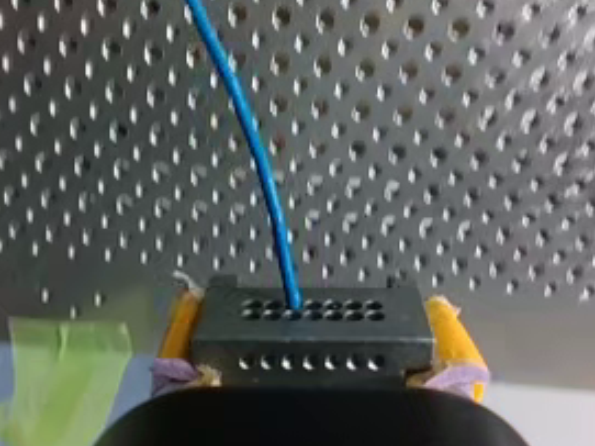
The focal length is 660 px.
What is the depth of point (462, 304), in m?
0.36
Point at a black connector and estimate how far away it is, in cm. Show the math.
Position in the image: (310, 330)
Endpoints: (194, 329), (433, 340)
Apparent size = sqrt((433 - 194)^2 + (340 - 329)^2) = 239 px
Real size ≈ 4.0 cm
Distance = focal length * real size / apparent size = 660 * 4.0 / 239 = 11.0 cm
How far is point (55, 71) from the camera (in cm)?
31.8
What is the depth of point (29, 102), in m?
0.33
